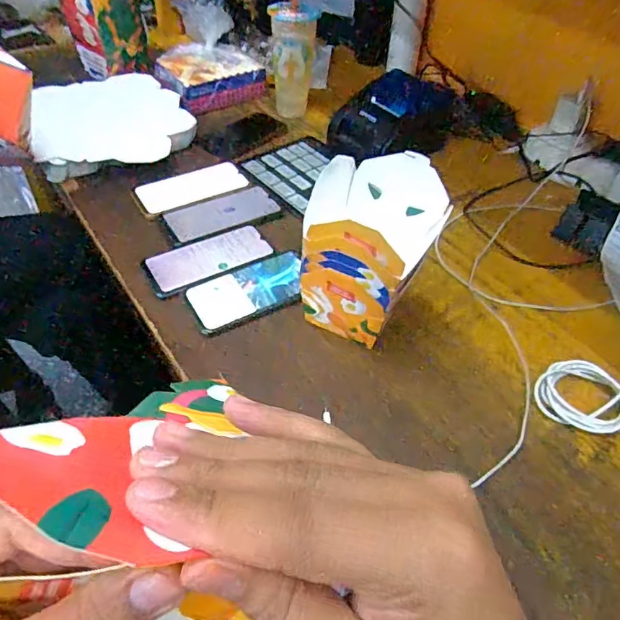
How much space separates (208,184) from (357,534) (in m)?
0.693

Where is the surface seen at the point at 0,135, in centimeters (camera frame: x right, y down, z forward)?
(-37.7, -21.2, 62.0)

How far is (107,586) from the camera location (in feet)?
0.510

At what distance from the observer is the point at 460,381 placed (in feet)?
1.883

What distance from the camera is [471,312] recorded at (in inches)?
24.88

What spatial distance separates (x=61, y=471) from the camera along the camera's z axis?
0.167m

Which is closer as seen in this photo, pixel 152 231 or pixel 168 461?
pixel 168 461

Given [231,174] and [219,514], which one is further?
[231,174]

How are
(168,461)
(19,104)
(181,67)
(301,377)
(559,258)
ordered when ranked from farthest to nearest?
(181,67)
(559,258)
(19,104)
(301,377)
(168,461)

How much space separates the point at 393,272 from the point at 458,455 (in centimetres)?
19.7

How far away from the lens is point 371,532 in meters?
0.149

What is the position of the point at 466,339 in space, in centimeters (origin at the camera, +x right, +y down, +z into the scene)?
(18.8, 3.6, 60.9)

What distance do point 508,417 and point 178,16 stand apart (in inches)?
42.87

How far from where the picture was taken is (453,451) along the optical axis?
0.513 metres

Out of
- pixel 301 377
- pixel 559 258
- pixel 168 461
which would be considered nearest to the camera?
pixel 168 461

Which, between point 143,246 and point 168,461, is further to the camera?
point 143,246

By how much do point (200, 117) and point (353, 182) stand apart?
0.519 meters

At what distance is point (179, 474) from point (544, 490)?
442 mm

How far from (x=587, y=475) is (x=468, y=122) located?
0.676m

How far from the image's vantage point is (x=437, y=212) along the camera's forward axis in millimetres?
521

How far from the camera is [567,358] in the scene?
58.6 cm

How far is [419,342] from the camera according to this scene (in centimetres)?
60.6

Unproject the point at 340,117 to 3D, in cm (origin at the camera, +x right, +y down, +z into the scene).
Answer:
(5.1, -32.1, 85.1)
